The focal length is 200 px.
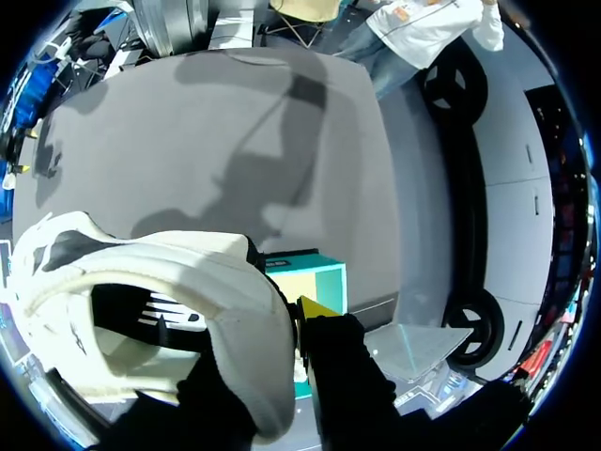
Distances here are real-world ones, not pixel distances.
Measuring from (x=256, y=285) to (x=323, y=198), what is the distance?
41.0 cm

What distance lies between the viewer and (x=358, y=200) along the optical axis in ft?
1.620

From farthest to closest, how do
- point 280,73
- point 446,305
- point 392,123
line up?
point 446,305 > point 392,123 > point 280,73

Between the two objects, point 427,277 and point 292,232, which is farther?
point 427,277

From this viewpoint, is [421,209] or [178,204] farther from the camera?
[421,209]

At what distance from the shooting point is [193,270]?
0.068m

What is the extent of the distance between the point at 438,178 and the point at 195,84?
7.082 ft

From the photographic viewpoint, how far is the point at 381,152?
519mm

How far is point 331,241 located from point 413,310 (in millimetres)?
1704

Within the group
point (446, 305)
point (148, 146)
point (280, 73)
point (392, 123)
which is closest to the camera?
point (148, 146)

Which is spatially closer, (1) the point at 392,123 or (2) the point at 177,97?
(2) the point at 177,97

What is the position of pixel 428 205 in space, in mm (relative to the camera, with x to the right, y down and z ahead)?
(1282, -188, 1577)

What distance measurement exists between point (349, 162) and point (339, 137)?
0.072 m

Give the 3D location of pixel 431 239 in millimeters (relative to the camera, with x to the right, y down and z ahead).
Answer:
(1325, 136, 1585)

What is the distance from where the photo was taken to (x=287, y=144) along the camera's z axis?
1.466 feet

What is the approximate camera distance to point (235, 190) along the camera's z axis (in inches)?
16.40

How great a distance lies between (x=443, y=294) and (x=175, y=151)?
2.523m

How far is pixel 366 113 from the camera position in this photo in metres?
0.510

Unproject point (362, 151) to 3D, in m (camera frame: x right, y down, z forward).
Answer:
(0.190, -0.203, 0.501)

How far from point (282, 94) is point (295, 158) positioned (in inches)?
7.50

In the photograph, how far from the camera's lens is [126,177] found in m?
0.346

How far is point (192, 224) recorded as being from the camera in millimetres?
392

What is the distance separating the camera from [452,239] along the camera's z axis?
1.681 m
